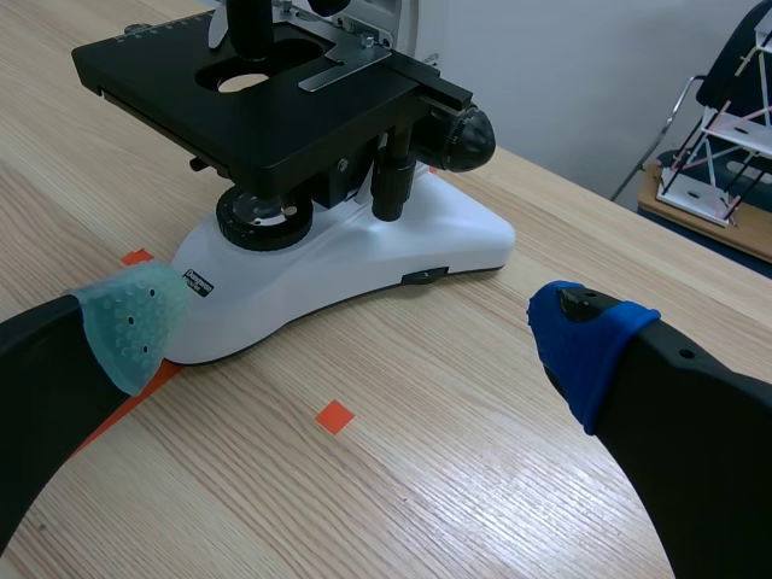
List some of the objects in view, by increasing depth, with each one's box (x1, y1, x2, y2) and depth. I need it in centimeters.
- black and white microscope: [74, 0, 515, 364], 21.9 cm
- orange tape piece: [316, 400, 355, 435], 32.3 cm
- orange tape piece: [76, 359, 182, 454], 32.6 cm
- orange tape piece: [121, 248, 154, 265], 38.9 cm
- black chair: [610, 0, 772, 201], 96.6 cm

